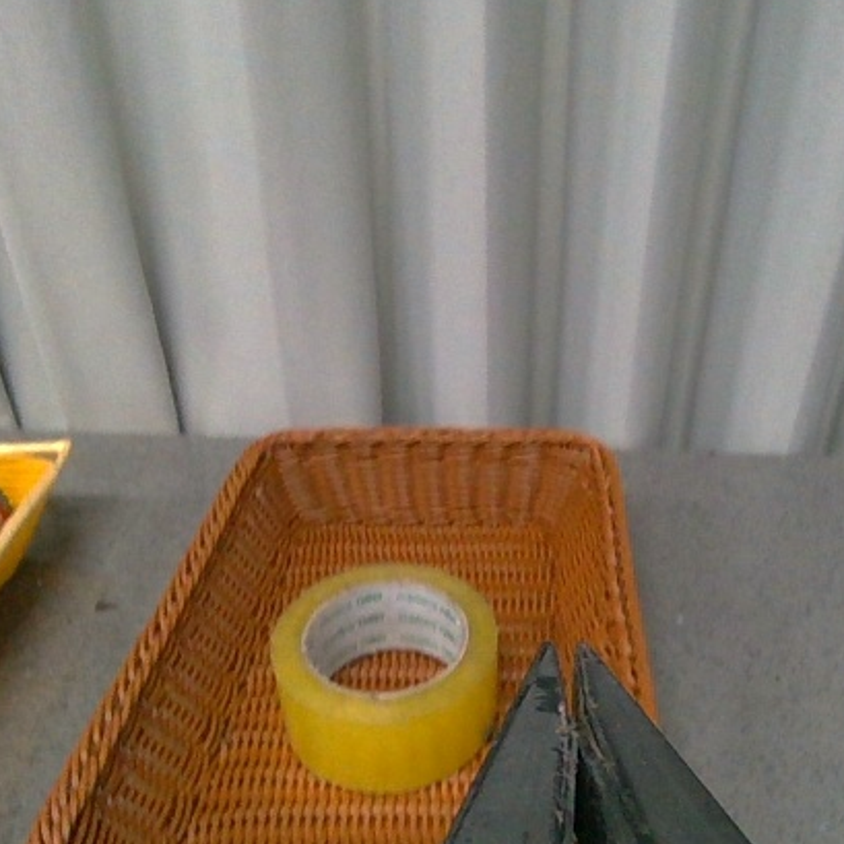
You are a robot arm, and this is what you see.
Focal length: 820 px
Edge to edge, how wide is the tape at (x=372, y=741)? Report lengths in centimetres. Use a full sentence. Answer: To fit around the tape at (x=372, y=741), the fingers should spread 10.1 centimetres.
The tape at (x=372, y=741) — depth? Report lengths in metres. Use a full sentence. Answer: The distance between the lens and the tape at (x=372, y=741) is 0.362 metres.
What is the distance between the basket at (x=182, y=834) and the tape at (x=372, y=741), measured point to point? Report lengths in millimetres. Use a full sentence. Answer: The 3D distance between the basket at (x=182, y=834) and the tape at (x=372, y=741) comes to 98 millimetres.
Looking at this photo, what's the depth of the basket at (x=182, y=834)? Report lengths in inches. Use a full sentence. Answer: The distance from the camera to the basket at (x=182, y=834) is 14.5 inches.
